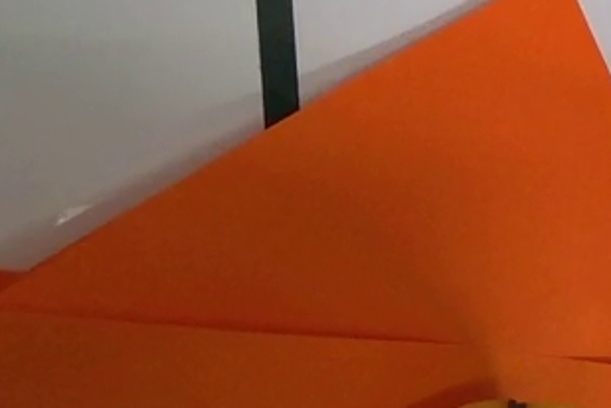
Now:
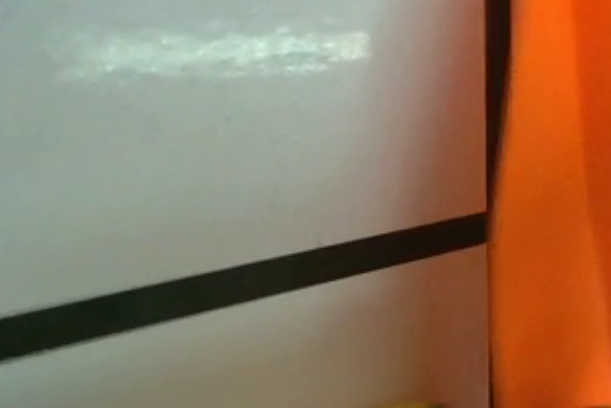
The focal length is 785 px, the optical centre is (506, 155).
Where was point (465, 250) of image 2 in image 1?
out of view
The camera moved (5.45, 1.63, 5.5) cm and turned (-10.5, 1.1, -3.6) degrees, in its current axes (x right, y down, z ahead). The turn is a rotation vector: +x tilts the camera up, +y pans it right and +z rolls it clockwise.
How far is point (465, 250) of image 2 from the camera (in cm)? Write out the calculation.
In image 1: out of view, so can't triangulate
Estimated depth ≈ 9.4 cm
